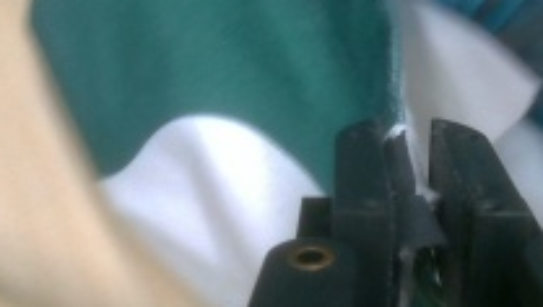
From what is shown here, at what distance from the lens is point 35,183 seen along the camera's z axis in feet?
0.67

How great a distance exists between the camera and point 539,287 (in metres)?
0.06

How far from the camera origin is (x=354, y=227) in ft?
0.24

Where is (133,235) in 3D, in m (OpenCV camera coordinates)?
(-0.043, 0.026, 0.189)

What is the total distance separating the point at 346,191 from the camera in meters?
0.08

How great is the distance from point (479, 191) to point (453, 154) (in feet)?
0.04

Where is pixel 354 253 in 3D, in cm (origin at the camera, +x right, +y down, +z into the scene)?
(1.1, 1.3, 7.5)

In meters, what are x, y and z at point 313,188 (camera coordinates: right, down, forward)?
(0.011, 0.009, 0.151)

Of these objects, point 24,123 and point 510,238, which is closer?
point 510,238

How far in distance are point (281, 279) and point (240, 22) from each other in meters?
0.12

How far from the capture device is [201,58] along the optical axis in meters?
0.18

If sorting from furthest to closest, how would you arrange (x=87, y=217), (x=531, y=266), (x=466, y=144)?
(x=87, y=217), (x=466, y=144), (x=531, y=266)

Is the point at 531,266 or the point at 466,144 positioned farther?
the point at 466,144

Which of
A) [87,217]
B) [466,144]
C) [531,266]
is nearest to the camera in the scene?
[531,266]

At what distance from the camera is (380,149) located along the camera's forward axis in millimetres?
89

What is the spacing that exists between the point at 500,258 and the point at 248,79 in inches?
4.42

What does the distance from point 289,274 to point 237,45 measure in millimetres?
116

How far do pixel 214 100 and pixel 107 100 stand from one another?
4.1cm

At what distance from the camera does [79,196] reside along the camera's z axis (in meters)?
0.20

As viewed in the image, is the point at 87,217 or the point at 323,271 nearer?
the point at 323,271

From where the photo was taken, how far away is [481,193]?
0.07 meters

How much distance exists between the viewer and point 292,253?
7.1cm

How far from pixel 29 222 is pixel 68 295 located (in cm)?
2.9
